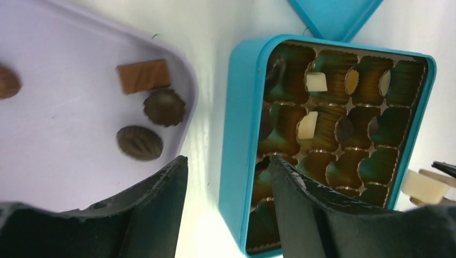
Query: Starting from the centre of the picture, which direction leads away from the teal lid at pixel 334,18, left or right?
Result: left
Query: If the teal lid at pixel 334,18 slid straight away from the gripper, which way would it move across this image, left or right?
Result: right
